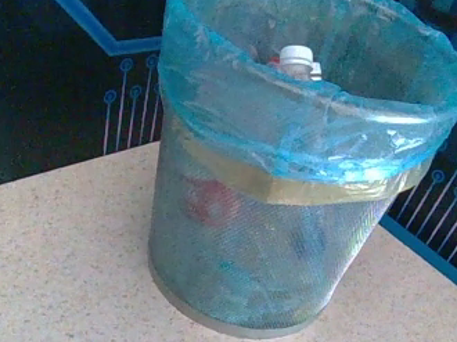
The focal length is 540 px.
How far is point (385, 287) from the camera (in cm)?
65.6
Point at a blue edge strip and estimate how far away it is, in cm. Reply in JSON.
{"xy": [445, 267], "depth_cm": 72.9}
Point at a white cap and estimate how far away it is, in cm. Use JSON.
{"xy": [291, 53], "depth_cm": 51.5}
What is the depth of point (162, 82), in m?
0.422
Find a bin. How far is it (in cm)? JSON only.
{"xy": [281, 169], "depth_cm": 38.6}
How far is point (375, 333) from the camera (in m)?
0.593
